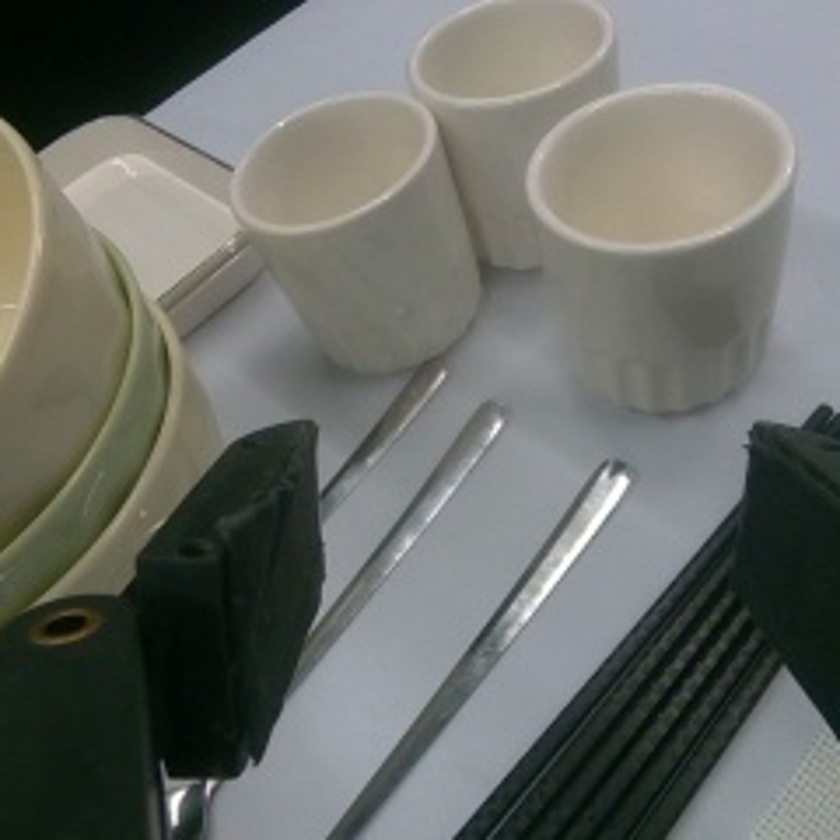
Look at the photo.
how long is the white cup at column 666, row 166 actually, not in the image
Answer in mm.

The longest side of the white cup at column 666, row 166 is approximately 87 mm.

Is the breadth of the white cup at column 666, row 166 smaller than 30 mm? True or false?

False.

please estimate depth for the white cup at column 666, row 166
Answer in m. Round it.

In this image, the depth of the white cup at column 666, row 166 is roughly 0.21 m.

